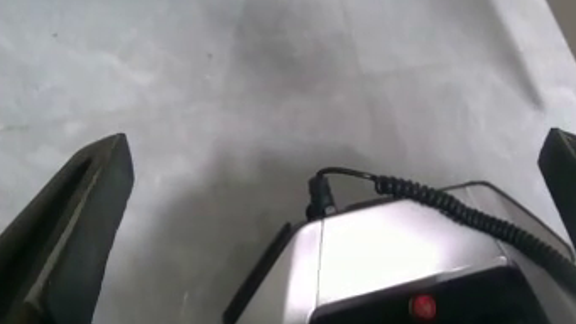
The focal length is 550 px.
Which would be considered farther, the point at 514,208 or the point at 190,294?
the point at 190,294

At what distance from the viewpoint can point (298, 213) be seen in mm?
846

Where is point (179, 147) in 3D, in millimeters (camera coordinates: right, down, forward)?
(-166, -21, 838)

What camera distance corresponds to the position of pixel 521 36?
3.290 feet

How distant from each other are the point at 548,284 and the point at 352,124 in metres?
0.392

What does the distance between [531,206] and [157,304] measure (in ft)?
2.074

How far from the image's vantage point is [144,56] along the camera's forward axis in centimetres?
85.6

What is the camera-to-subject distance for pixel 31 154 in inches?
31.35

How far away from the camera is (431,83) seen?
0.946 m

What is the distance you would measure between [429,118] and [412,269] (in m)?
0.394

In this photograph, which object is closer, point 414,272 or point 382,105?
point 414,272

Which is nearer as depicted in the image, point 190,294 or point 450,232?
point 450,232

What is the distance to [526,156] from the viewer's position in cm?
95.4

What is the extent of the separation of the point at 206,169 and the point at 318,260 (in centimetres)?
31.3

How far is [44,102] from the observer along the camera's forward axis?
813 millimetres

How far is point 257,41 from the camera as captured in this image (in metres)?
0.898

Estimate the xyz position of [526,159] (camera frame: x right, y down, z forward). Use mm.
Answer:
(414, -4, 953)

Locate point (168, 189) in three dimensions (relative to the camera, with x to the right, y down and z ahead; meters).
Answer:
(-0.180, 0.042, 0.822)

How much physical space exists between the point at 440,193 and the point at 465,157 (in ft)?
1.148

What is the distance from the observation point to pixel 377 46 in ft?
3.083

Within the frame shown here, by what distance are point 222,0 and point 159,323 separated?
1.677 ft
